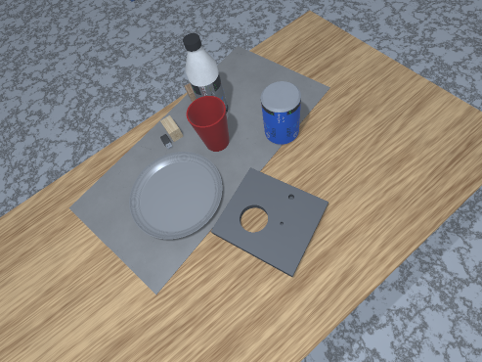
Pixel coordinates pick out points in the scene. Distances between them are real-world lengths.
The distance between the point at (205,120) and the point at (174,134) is 8.0 centimeters.
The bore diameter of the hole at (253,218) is 5.3 centimeters.
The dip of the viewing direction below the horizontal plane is 62 deg.
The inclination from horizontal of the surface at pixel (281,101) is 0 deg.
